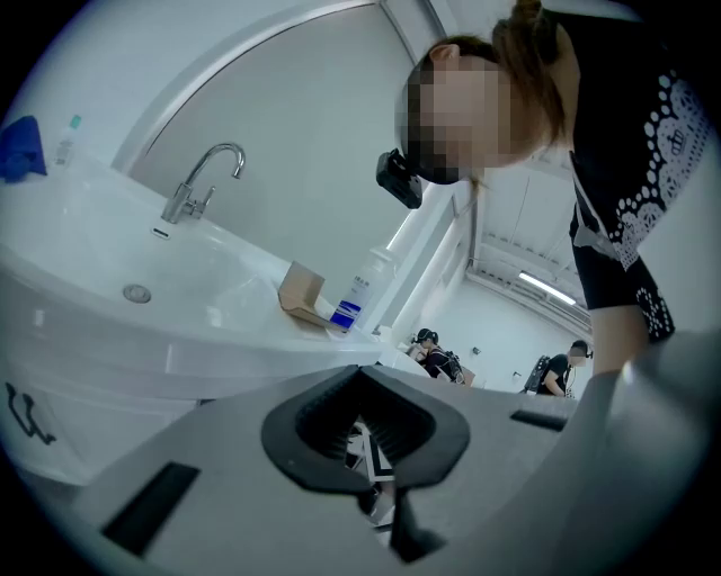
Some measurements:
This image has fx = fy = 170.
Going straight from the cardboard box @ <299, 294> to the spot at <415, 215> covers 1.42m.
The depth of the cardboard box @ <299, 294> is 0.46m.
Between the spot at <249, 216> and the spot at <415, 215>, the object deeper in the scene is the spot at <415, 215>.
In this image, the depth of the spot at <402, 246> is roughly 1.47m.
The scene depth at the spot at <312, 315> is 0.32m.
The spot at <394, 216> and the spot at <402, 246> are 0.28m apart.
The z-distance from the camera to the spot at <394, 216> is 1.37m.
From the viewpoint of this photo, the spot at <489, 332> is 3.42m away.
